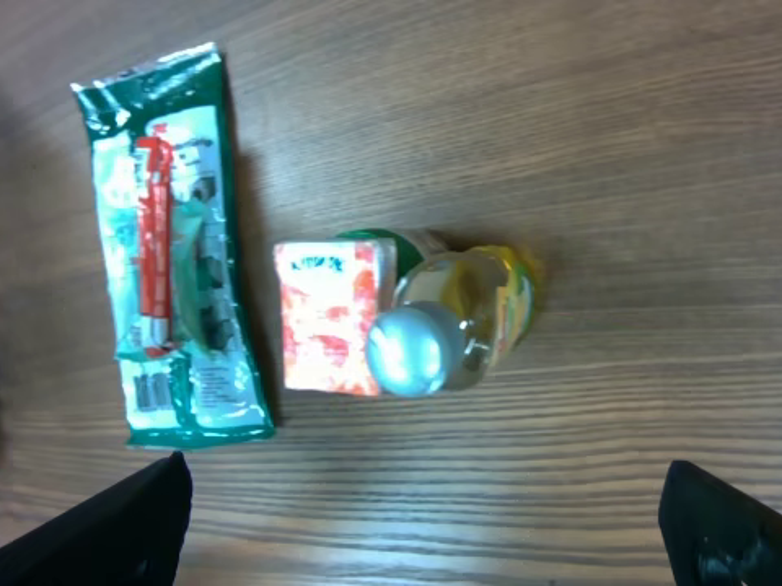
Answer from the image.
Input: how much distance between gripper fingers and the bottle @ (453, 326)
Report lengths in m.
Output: 0.097 m
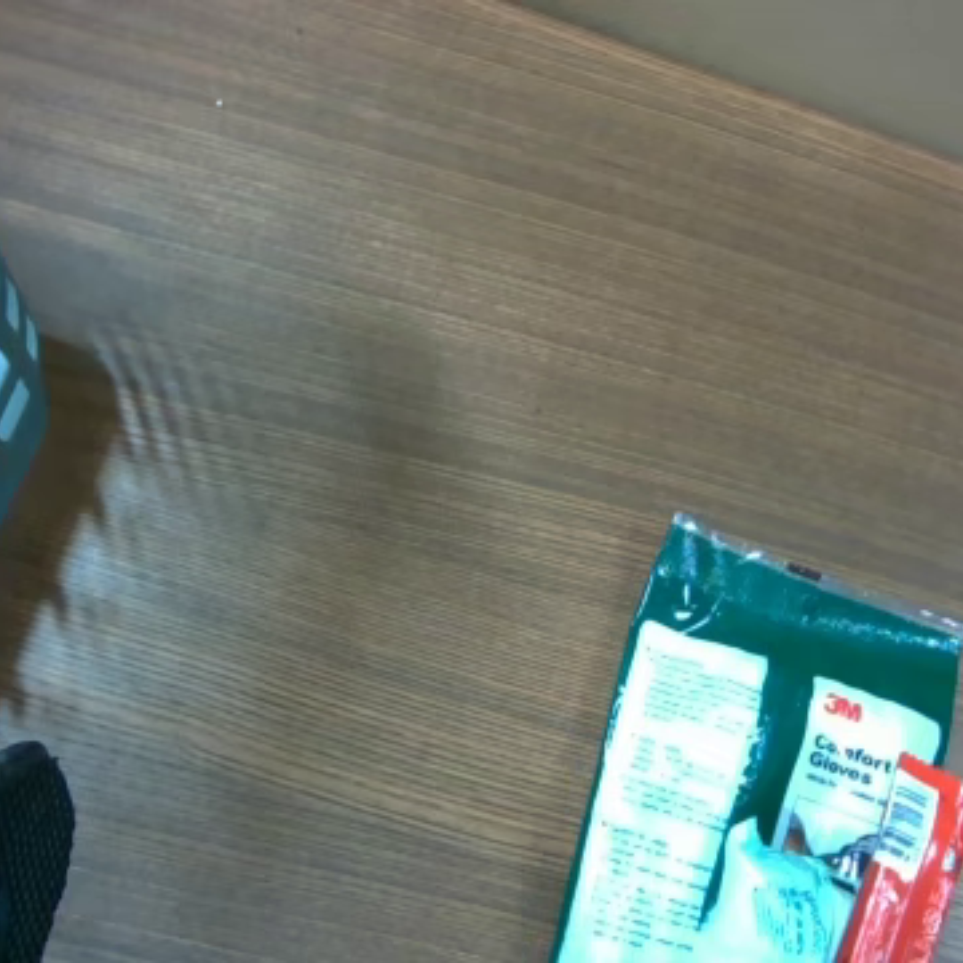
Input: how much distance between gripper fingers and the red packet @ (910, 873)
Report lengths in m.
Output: 0.295 m
